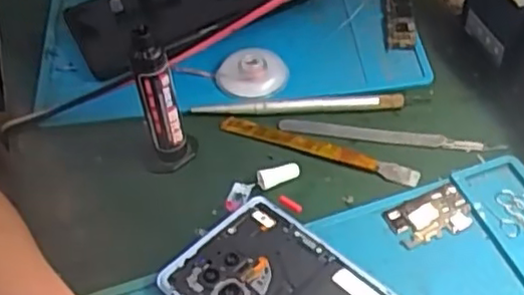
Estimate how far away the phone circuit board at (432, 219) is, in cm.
35.1
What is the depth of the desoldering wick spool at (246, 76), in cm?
42.4
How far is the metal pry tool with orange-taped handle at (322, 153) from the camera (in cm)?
38.5
